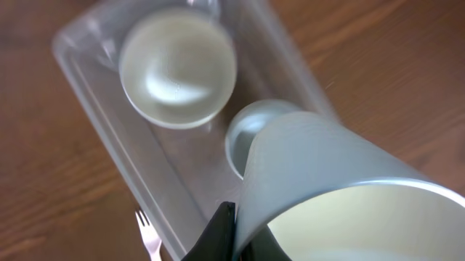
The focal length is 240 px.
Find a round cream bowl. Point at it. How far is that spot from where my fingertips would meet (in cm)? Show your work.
Where the fingertips would meet: pixel (231, 214), depth ≈ 9.5 cm
Round cream bowl: pixel (177, 69), depth ≈ 25.2 cm
Ahead = object depth − fingertip depth = 25.2 − 9.5 = 15.7 cm
Right of the fingertips ≈ -5.9 cm
Down from the fingertips ≈ -10.0 cm
Straight-line distance = √(ahead² + right² + down²) = √(15.7² + (-5.9)² + (-10.0)²) = 19.5 cm
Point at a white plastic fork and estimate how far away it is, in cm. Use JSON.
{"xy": [149, 235], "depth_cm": 30.0}
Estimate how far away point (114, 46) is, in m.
0.301
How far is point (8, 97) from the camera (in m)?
0.298
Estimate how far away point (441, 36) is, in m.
0.313
